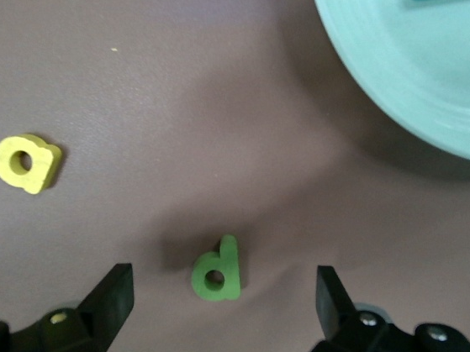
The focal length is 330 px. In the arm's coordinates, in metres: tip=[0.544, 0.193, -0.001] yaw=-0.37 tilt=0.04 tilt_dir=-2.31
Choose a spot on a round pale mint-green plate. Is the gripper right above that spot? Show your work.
Round pale mint-green plate: pixel (433, 61)
Going straight down, the gripper lands at: (227, 274)
Offset right in the image ≈ 0.094 m
Offset up in the image ≈ 0.103 m
Image right, in the arm's axes = (cos(yaw), sin(yaw)) = (cos(-0.37), sin(-0.37)) = (0.932, -0.362)
Image up, in the arm's axes = (-sin(yaw), cos(yaw)) = (0.362, 0.932)
Move = offset right × image right + offset up × image up = 0.094 × (0.932, -0.362) + 0.103 × (0.362, 0.932) = (0.125, 0.062) m
Goal = tip + move = (0.544, 0.193) + (0.125, 0.062) = (0.669, 0.255) m
Length of the move = √(0.125² + 0.062²) = 0.140 m
Lined up (within 0.02 m)? 0.140 ≥ 0.02, so no
